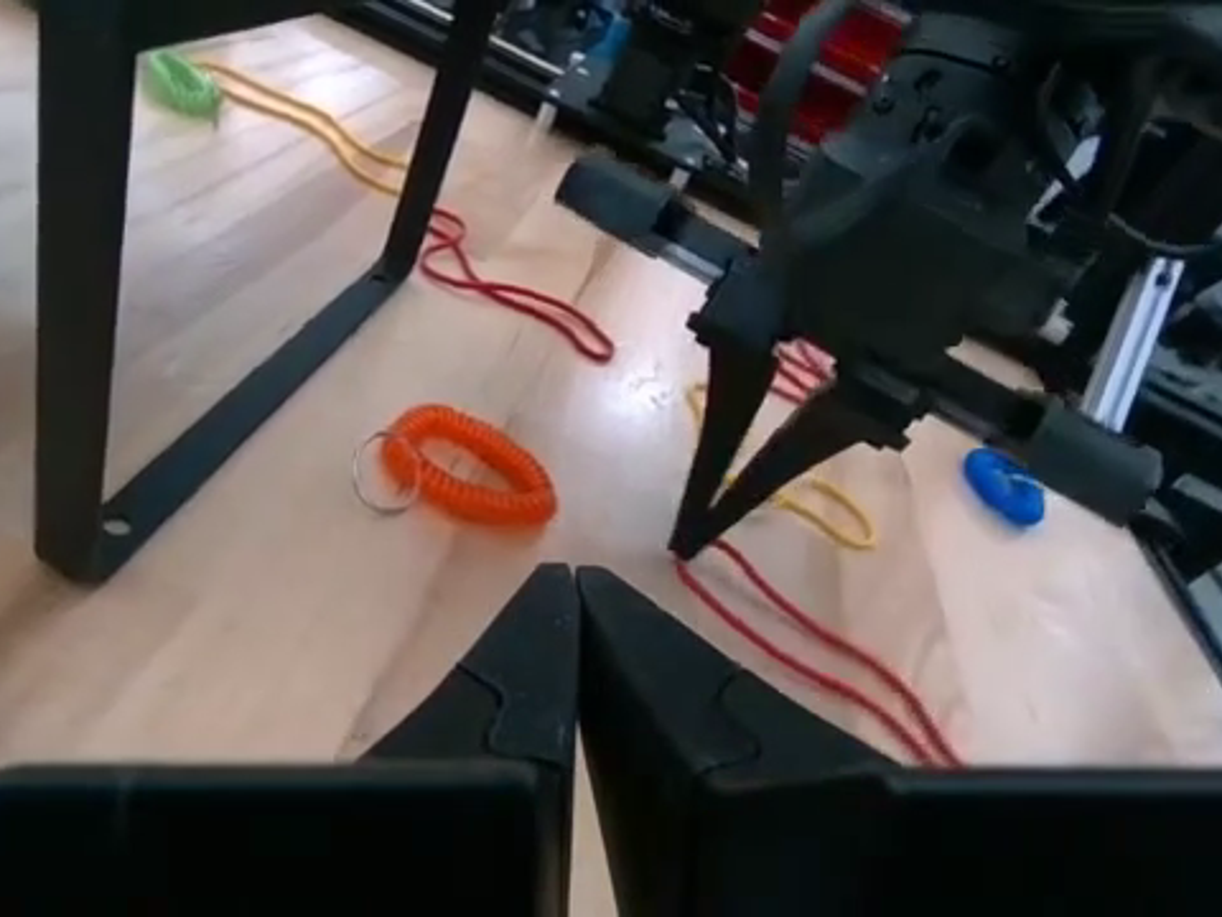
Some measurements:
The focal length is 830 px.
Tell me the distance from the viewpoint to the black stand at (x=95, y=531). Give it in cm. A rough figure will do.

The depth is 18 cm.

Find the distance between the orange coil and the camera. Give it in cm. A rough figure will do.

Somewhere near 26 cm.

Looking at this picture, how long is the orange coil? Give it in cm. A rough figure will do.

Somewhere around 6 cm.

